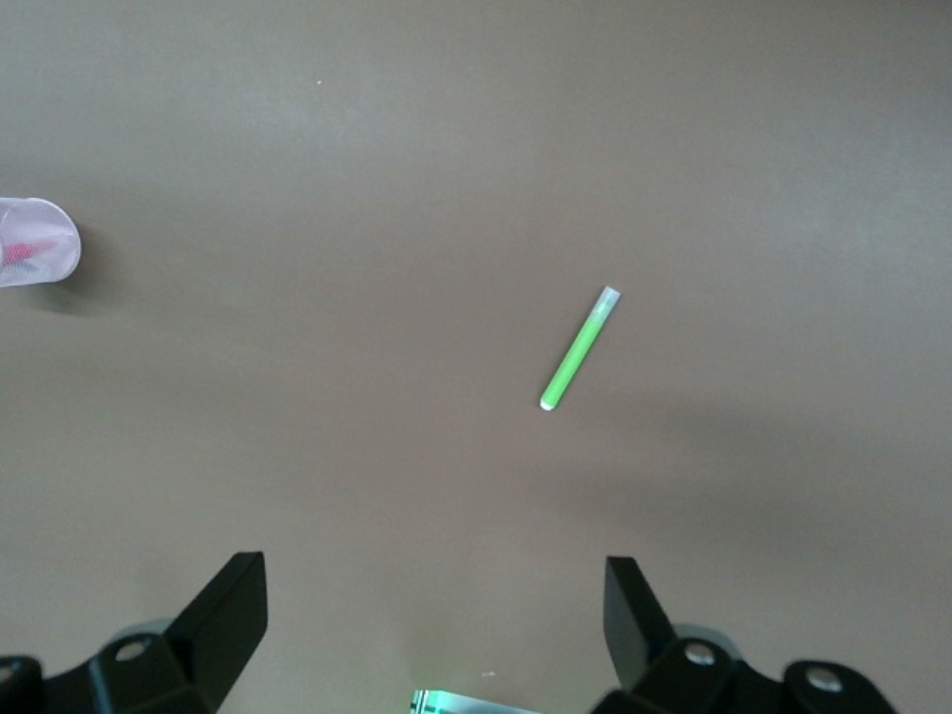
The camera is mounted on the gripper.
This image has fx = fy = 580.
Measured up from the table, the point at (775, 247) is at 0 mm.
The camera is 554 mm above the table.
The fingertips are 408 mm off the table.
